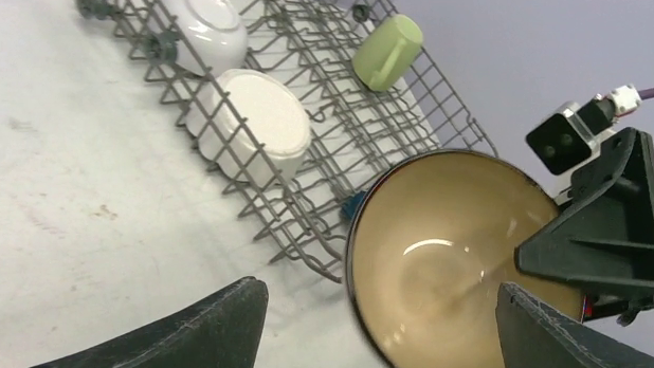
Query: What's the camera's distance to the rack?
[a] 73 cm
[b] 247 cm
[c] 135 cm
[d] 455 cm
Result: [a] 73 cm
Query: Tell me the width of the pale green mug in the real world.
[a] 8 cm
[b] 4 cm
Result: [a] 8 cm
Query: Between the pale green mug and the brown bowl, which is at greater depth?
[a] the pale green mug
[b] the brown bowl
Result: [a] the pale green mug
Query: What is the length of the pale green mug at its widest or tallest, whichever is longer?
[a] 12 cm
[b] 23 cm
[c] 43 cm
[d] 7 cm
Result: [a] 12 cm
